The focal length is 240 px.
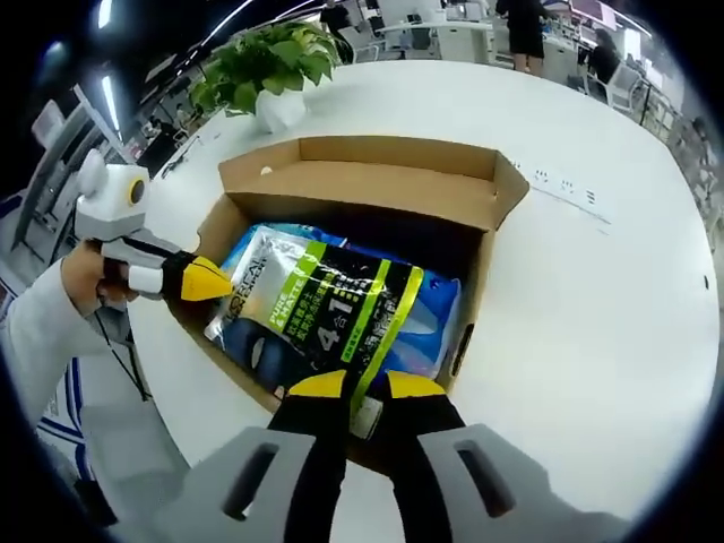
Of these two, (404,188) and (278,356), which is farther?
(404,188)

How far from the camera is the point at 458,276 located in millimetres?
178

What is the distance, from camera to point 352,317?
150 millimetres

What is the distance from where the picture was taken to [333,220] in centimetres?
20.4

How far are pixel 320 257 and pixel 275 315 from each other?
2.17 inches

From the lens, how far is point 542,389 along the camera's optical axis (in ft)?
0.47

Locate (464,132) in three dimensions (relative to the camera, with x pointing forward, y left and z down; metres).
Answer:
(0.321, -0.165, -0.221)

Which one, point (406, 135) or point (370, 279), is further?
point (406, 135)

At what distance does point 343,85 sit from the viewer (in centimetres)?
59.3

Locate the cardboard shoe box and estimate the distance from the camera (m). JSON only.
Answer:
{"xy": [481, 289], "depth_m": 0.118}

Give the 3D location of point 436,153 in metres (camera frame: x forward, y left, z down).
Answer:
(0.255, -0.087, -0.138)

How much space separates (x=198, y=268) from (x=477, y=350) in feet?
0.81

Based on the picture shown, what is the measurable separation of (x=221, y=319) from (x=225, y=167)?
0.616 ft

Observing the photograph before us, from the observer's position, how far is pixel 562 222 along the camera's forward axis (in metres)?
0.20

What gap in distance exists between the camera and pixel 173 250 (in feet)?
0.58

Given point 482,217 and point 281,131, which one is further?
point 281,131

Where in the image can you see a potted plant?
(272, 68)

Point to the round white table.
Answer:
(588, 283)

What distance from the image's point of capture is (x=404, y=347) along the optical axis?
0.14 metres

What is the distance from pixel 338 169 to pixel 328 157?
5.9cm

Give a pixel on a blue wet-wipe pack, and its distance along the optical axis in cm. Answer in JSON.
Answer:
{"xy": [436, 317], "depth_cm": 15.1}
